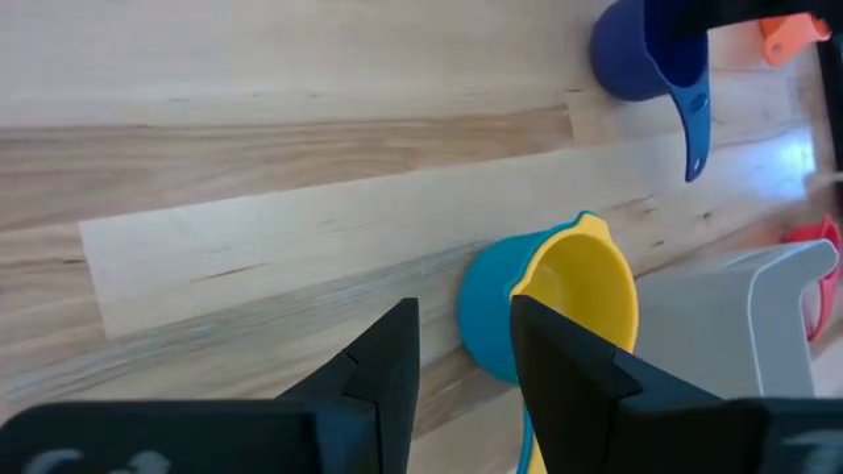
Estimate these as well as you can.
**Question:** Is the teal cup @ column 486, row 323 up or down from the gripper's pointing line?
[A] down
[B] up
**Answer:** [A]

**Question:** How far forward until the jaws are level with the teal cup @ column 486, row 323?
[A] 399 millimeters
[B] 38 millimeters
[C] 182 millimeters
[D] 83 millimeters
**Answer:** [D]

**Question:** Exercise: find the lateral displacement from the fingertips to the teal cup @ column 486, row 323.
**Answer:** 19 millimeters right

